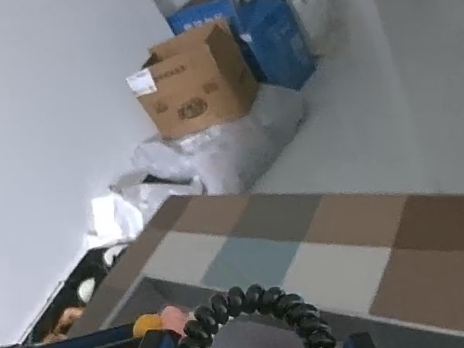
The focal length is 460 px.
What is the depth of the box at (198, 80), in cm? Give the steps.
Physical size: about 28.7 cm
Edges: (144, 108), (243, 58)
Apparent size = sqrt((243 - 144)^2 + (108 - 58)^2) = 111 px
Distance from the camera = focal length * physical size / apparent size = 460 * 28.7 / 111 = 118.9 cm
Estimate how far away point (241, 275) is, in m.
0.307
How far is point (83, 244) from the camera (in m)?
1.138
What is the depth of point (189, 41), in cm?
110.7
